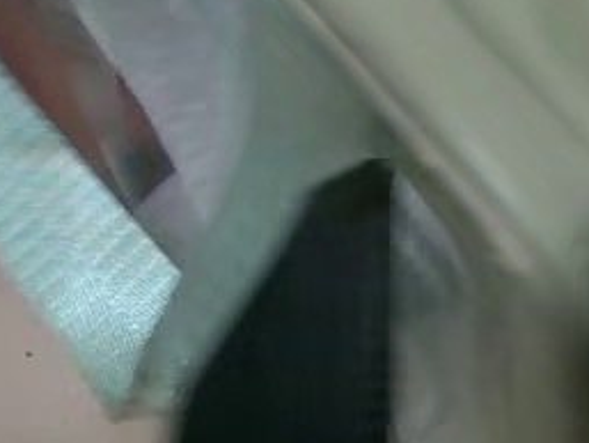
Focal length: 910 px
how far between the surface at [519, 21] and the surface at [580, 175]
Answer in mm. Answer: Roughly 19 mm.
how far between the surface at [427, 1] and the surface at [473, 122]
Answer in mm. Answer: Roughly 16 mm.
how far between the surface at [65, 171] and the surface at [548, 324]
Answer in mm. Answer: Roughly 127 mm.
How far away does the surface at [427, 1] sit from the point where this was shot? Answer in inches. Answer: Roughly 3.6 in.
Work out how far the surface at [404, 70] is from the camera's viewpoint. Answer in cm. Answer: Roughly 8.7 cm.
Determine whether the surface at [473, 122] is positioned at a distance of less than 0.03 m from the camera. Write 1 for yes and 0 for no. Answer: 0
